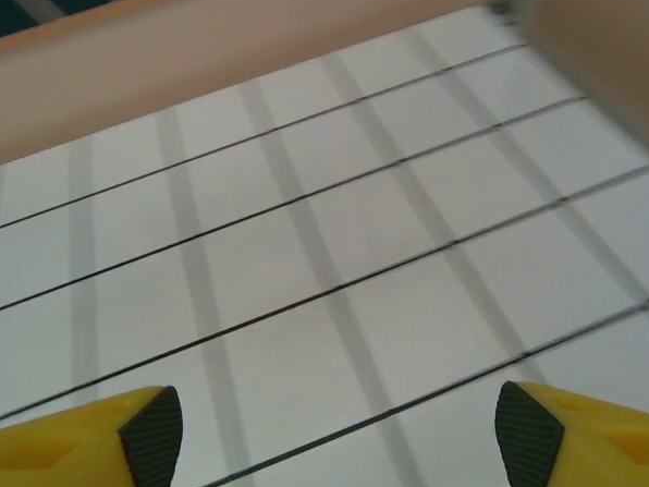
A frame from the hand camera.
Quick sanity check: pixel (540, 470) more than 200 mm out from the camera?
no

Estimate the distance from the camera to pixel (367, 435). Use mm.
Relative to the camera, pixel (367, 435) sits at a depth of 275 mm.

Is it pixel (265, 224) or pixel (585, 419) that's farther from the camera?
Given pixel (265, 224) and pixel (585, 419), the farther one from the lens is pixel (265, 224).

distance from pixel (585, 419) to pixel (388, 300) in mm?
Taking depth into account, pixel (585, 419) and pixel (388, 300) are 256 mm apart.

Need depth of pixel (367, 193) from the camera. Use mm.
The range from the camera to pixel (367, 193) is 386 mm.

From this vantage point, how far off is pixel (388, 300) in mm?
The scene depth at pixel (388, 300) is 326 mm.

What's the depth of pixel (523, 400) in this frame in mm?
Relative to the camera, pixel (523, 400) sits at a depth of 81 mm.

